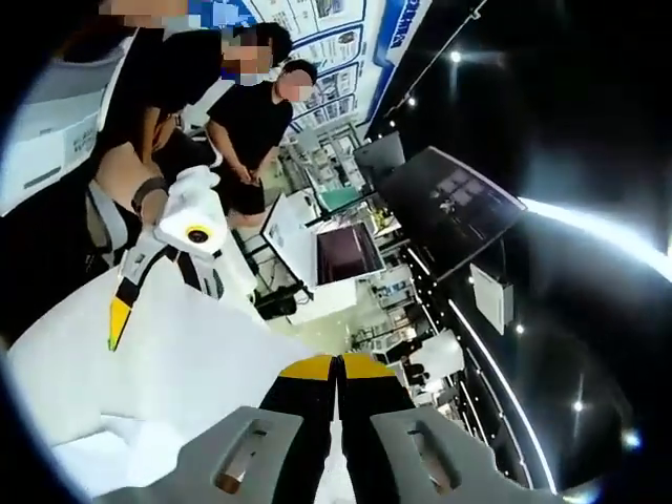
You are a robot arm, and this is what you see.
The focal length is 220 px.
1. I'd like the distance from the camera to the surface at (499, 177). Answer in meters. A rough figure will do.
Somewhere near 2.02 meters.
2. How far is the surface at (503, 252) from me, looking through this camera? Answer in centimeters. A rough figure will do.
The camera is 243 centimeters from the surface at (503, 252).
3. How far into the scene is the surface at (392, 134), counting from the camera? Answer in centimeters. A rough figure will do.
133 centimeters from the camera.
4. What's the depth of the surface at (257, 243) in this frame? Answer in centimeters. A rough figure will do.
I'd estimate 171 centimeters.
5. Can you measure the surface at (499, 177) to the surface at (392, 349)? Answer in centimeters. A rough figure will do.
Looks like 298 centimeters.
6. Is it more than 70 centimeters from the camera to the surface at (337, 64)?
yes
